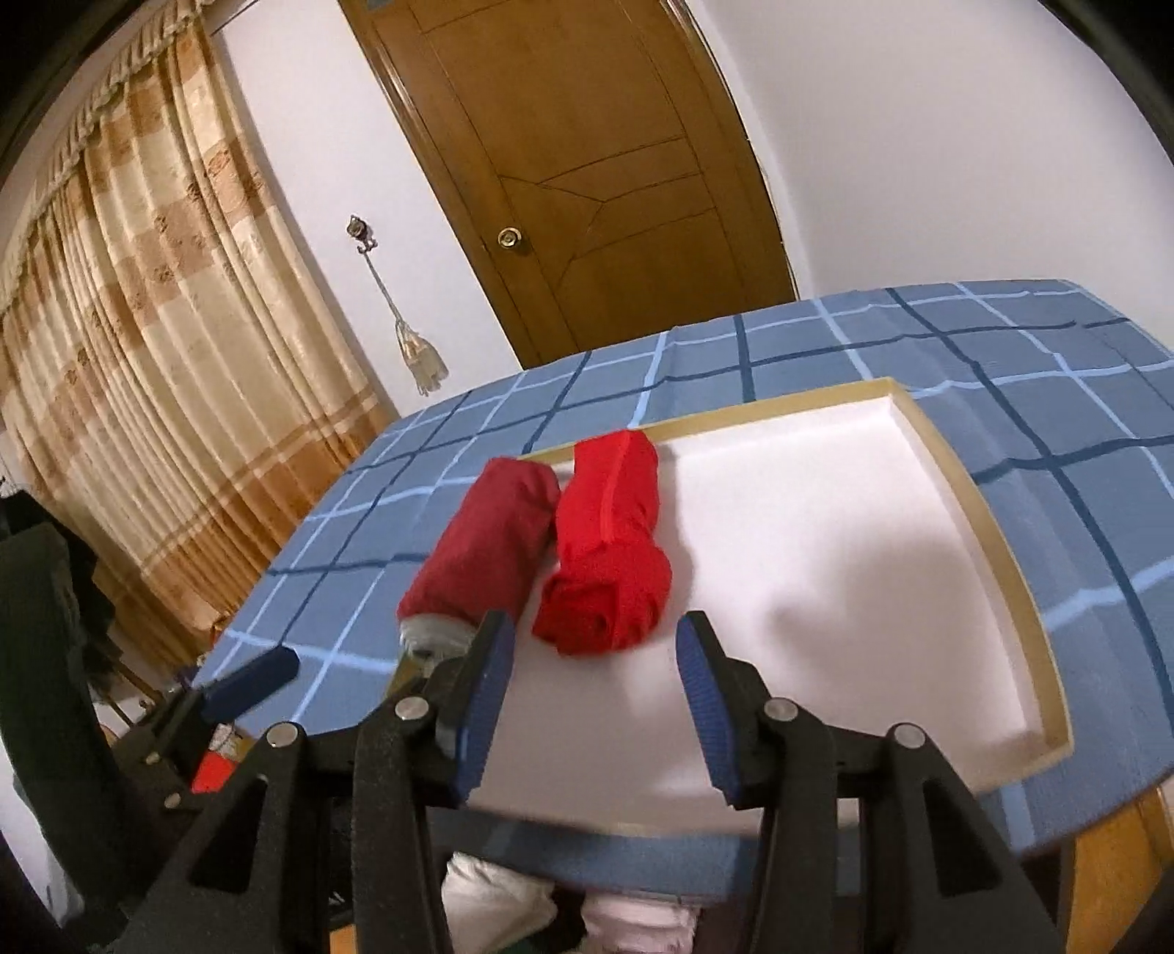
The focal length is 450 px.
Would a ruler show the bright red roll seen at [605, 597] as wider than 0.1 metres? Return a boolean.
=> false
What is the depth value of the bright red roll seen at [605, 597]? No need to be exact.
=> 8 inches or so.
